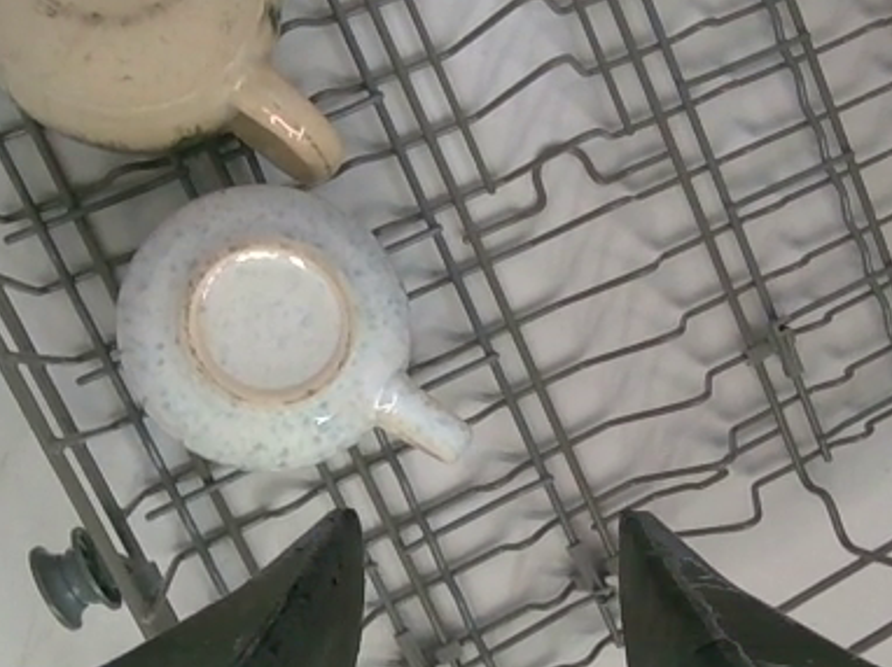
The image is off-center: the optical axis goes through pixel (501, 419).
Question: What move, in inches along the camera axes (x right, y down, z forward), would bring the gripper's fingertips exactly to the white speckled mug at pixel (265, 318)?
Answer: (-2.8, -1.9, 5.0)

